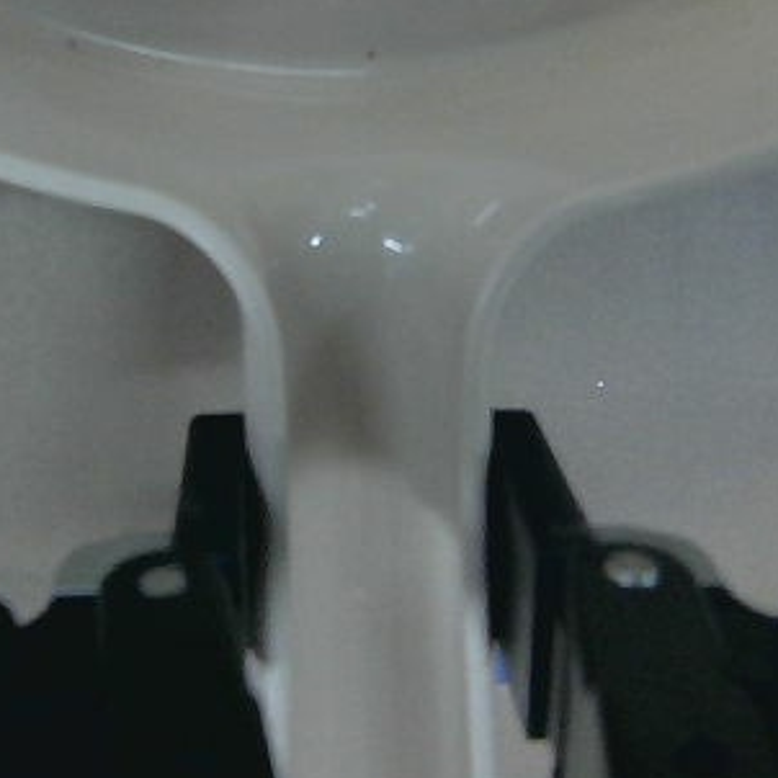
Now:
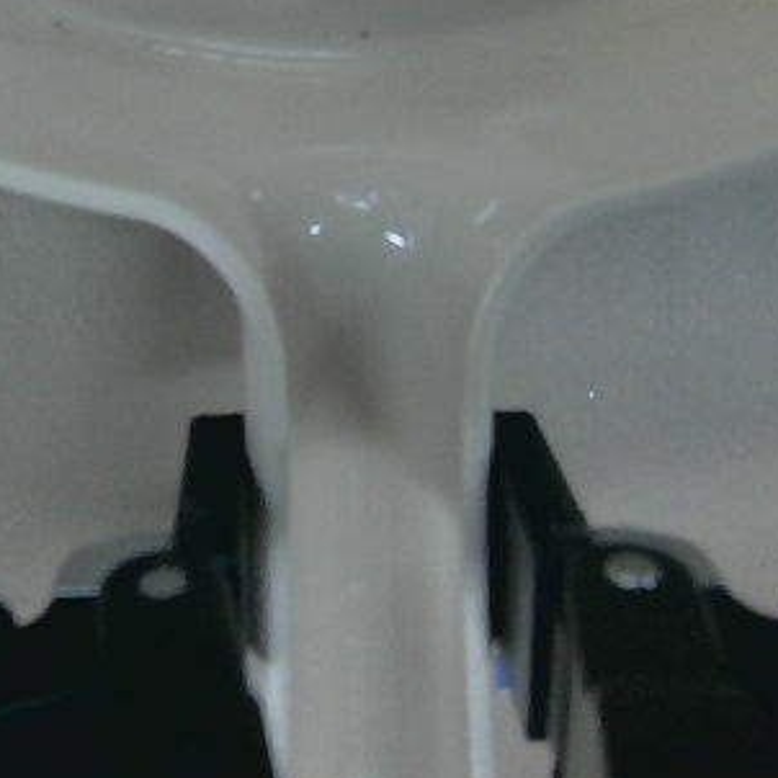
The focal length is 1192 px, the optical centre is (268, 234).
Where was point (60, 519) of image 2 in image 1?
[77, 496]
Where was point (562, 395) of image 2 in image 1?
[563, 391]
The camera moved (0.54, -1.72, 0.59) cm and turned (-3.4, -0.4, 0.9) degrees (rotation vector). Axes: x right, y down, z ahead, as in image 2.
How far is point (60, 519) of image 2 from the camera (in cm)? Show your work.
Same point in image 1: (77, 496)
Lens distortion: small
Without the rotation = (77, 496) rotated by (3.4, 0.4, -0.9) degrees = (91, 425)
Disparity in y = 425 − 519 = -94 px
Pixels from centre = 425 − 234 = 191 px
Depth = (focal length × move down − pixels from centre × move ahead) / disparity = (1192 × (-1.72) − 191 × 0.59) / (-94) = (-2050.24 − 112.69) / (-94) = -2162.93 / (-94) = 23.0 cm
